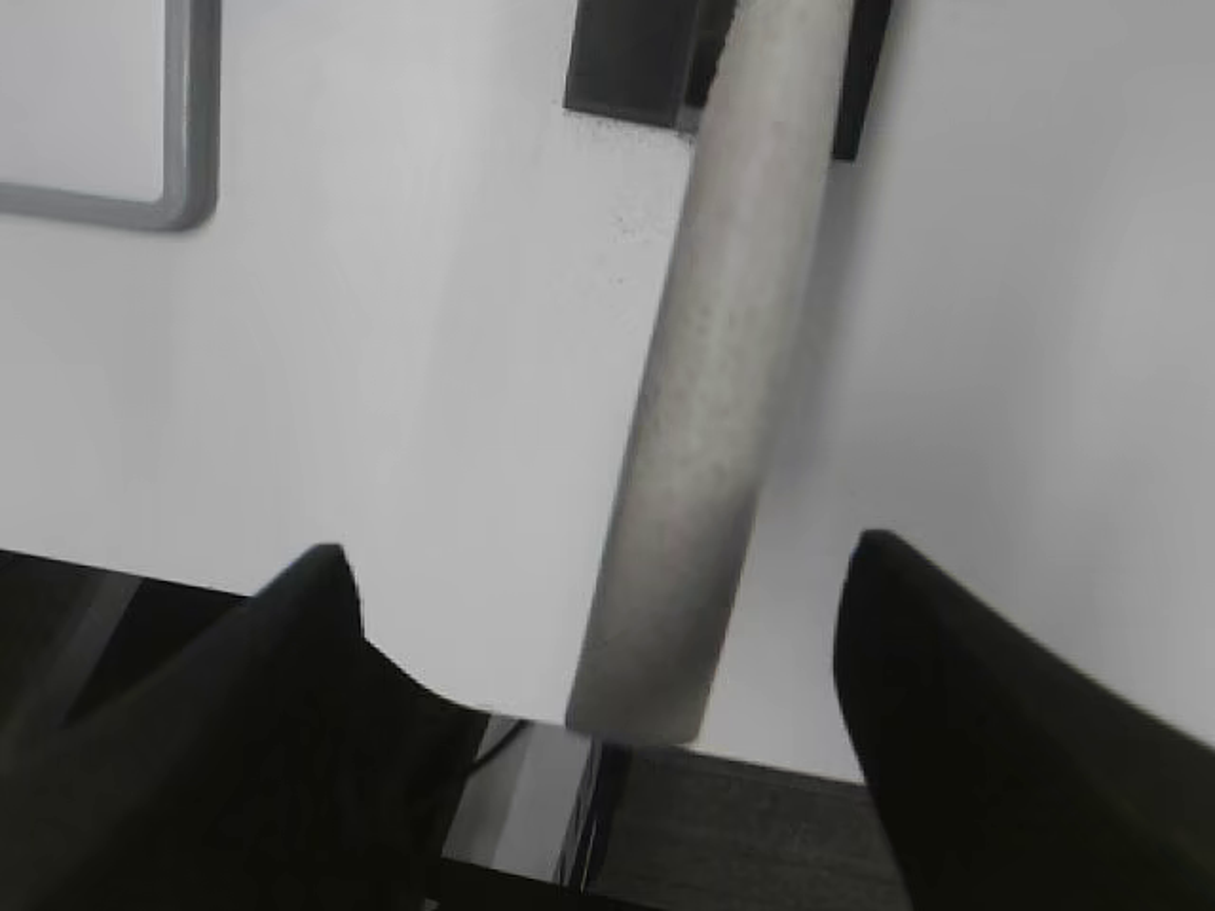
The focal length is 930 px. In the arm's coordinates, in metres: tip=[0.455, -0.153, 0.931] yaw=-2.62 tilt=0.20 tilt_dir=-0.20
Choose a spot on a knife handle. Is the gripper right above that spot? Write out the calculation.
Knife handle: at (733, 378)
Spot straight below the gripper: (607, 594)
Offset right in the image ≈ 0.015 m
Offset up in the image ≈ 0.030 m
Image right, in the arm's axes = (cos(yaw), sin(yaw)) = (cos(-2.62), sin(-2.62)) = (-0.867, -0.498)
Image up, in the arm's axes = (-sin(yaw), cos(yaw)) = (0.498, -0.867)
Move = offset right · image right + offset up · image up = 0.015 · (-0.867, -0.498) + 0.030 · (0.498, -0.867) = (0.002, -0.033) m
Goal = tip + move = (0.455, -0.153) + (0.002, -0.033) = (0.457, -0.186) m
Distance to move = √(0.002² + (-0.033)²) = 0.033 m
Lined up (within 0.02 m)? 0.033 ≥ 0.02, so no
